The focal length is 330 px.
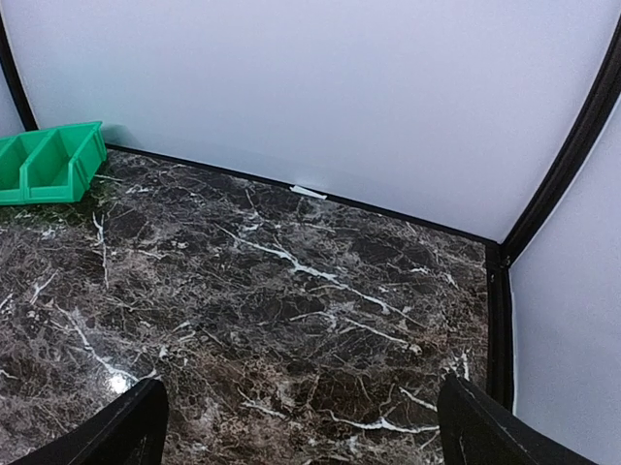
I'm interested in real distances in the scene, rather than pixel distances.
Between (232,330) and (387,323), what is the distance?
0.191 metres

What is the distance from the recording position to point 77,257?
430mm

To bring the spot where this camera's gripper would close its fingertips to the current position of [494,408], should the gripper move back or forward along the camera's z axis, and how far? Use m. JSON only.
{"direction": "back", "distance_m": 0.025}

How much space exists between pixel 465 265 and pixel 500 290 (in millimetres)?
79

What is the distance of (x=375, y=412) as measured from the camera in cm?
32.1

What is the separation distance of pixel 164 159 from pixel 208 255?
271mm

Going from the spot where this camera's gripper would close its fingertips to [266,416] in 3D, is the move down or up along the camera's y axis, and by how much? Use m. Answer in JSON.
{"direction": "down", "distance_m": 0.141}

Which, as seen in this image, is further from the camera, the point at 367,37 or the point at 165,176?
the point at 165,176

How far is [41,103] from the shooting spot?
25.06 inches

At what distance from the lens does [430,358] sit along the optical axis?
0.365 metres

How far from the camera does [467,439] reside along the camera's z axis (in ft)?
0.243

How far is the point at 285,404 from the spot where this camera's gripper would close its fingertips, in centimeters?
26.6

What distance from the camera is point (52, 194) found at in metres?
0.470

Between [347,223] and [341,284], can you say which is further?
[347,223]

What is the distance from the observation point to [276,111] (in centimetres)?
49.9

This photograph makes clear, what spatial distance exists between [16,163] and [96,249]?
0.369 metres

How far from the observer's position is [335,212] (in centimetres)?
52.4

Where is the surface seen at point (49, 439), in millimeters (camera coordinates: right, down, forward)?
(-291, 238, 254)

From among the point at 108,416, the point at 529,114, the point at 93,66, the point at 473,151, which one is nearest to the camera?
the point at 108,416

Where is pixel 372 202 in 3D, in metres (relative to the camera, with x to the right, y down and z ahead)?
(0.123, -0.052, 0.567)

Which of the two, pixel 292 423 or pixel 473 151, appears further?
pixel 473 151

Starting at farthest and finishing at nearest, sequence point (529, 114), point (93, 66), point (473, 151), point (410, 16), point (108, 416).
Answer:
point (93, 66) → point (473, 151) → point (529, 114) → point (410, 16) → point (108, 416)

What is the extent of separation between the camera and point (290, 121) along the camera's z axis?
0.504 metres

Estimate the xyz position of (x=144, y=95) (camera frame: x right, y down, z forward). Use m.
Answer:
(-0.297, -0.260, 0.544)

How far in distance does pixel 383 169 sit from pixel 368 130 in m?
0.072

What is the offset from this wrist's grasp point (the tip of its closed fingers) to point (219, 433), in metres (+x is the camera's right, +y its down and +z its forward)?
(-0.085, 0.157, 0.203)

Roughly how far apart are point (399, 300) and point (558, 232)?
27.1 centimetres
